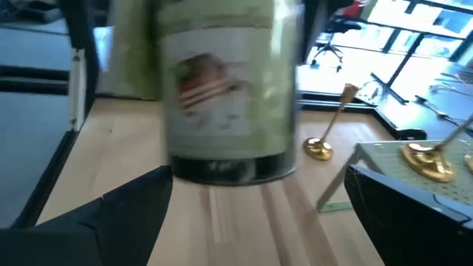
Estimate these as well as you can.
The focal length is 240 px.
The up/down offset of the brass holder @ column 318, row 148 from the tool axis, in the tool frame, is 159 mm down.
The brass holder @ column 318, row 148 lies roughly 438 mm from the fingertips.
